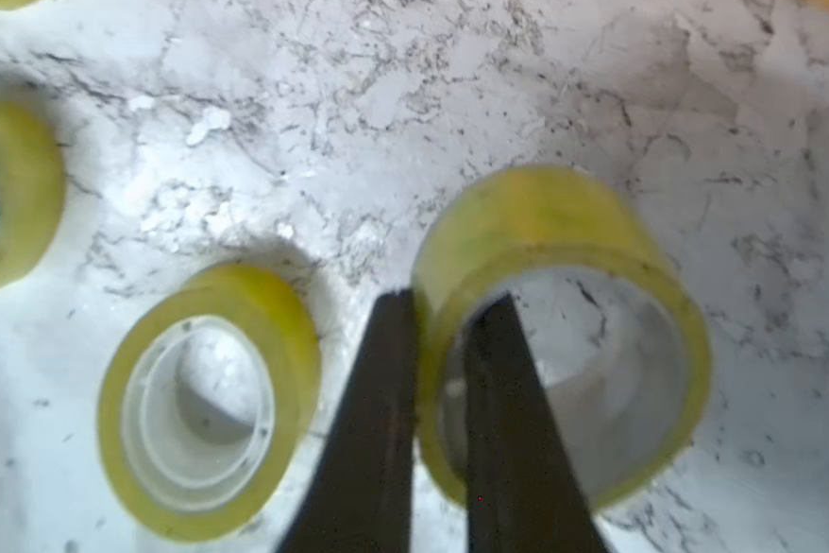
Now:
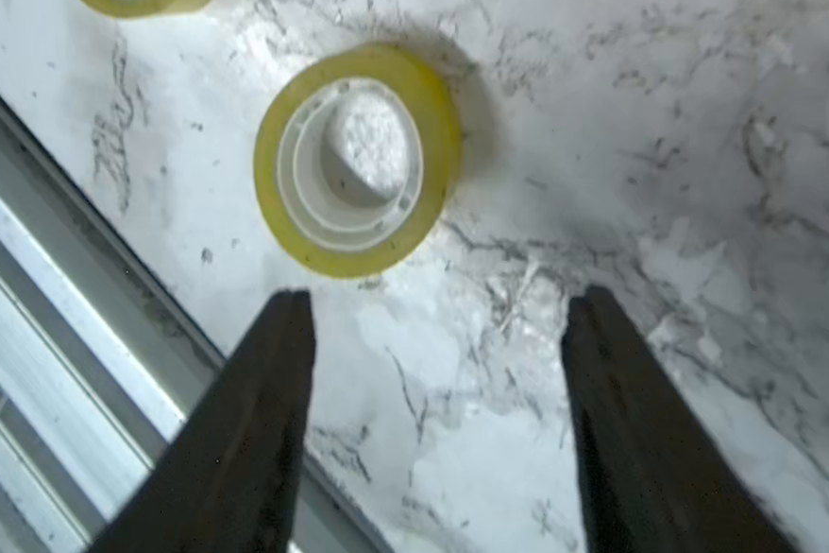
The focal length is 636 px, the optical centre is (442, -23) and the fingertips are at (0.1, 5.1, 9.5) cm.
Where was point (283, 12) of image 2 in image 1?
[118, 255]
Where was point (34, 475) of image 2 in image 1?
out of view
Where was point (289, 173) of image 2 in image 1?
[138, 436]
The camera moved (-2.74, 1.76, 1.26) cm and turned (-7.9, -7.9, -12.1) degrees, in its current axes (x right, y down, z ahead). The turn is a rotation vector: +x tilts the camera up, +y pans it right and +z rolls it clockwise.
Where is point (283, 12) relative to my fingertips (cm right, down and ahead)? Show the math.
In image 1: (118, 255)
Lens distortion: small
Without the rotation = (118, 255) rotated by (7.9, 7.9, 12.1) degrees = (195, 86)
Shift in x = 195 - 283 = -88 px
Pixels from centre = 195 - 442 = -247 px
Depth = (focal length * move right - pixels from centre * move ahead) / shift = (636 * (-2.74) - (-247) * 1.26) / (-88) = (-1742.64 - (-311.22)) / (-88) = -1431.42 / (-88) = 16.3 cm
Right of the camera = (x - centre x) * depth / focal length = (283 - 442) * 16.3 / 636 = -4.1 cm
Down from the camera = (y - centre y) * depth / focal length = (12 - (-23)) * 16.3 / 636 = 0.9 cm
Offset = (right, down, depth) - fingertips = (-4.1, 0.9, 16.3) - (0.1, 5.1, 9.5) = (-4.2, -4.2, 6.8) cm
Between the fingers? no
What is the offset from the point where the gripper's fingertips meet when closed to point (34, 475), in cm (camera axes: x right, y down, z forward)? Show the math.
In image 1: out of view, so can't triangulate
Depth ≈ 17.9 cm
Right of the camera ≈ -11.5 cm
Down from the camera ≈ 13.1 cm
Offset = (right, down, depth) - fingertips = (-11.5, 13.1, 17.9) - (0.1, 5.1, 9.5) = (-11.6, 8.0, 8.4) cm
Between the fingers? no
